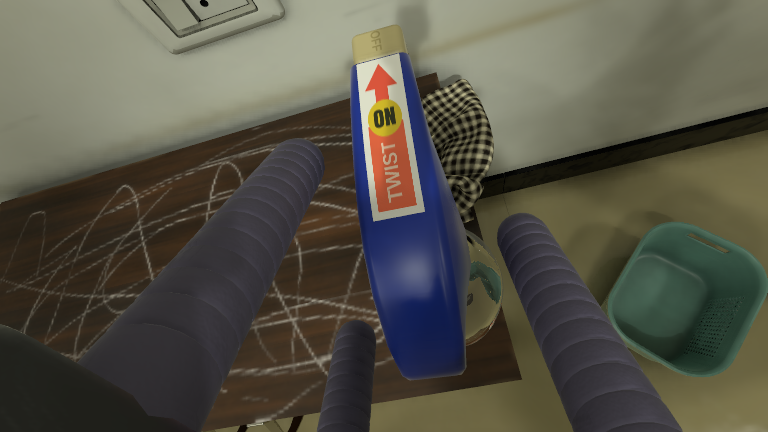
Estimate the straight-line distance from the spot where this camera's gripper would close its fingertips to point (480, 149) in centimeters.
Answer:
21.7

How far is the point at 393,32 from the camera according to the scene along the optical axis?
12.1 cm

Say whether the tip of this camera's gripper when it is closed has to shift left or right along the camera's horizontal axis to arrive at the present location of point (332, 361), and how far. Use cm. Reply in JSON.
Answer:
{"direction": "left", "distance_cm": 2.2}

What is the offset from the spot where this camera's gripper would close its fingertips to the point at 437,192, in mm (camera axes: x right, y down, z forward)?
(11, -16, -44)

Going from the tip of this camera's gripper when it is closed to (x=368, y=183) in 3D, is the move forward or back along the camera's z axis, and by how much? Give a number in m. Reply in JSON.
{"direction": "back", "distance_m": 0.041}

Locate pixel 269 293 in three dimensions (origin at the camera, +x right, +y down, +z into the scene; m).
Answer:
(-0.112, 0.076, 0.367)

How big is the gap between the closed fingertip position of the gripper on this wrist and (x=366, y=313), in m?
0.213

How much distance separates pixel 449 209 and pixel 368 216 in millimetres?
24

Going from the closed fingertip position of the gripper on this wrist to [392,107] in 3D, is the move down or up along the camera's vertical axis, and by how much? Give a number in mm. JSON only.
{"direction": "up", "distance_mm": 41}

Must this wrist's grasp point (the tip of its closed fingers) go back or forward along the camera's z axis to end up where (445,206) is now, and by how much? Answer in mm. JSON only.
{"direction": "back", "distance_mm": 40}

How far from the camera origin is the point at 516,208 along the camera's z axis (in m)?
0.750

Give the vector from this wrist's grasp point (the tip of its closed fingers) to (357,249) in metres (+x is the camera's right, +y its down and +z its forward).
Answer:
(-0.029, 0.022, 0.220)

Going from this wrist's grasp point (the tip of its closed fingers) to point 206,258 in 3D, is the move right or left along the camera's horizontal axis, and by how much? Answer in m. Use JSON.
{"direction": "left", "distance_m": 0.031}

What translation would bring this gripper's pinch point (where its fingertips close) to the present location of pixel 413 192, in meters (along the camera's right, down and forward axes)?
(0.004, -0.016, -0.044)

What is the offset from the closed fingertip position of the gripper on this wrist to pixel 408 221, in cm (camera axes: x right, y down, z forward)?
(0.3, -0.9, -4.5)

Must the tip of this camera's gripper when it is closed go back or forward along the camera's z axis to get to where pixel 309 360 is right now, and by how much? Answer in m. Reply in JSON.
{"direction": "forward", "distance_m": 0.195}

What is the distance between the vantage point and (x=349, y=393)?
0.124 m

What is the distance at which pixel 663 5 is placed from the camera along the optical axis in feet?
1.284

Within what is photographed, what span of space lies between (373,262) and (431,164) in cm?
3.0

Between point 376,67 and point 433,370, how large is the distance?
0.293ft
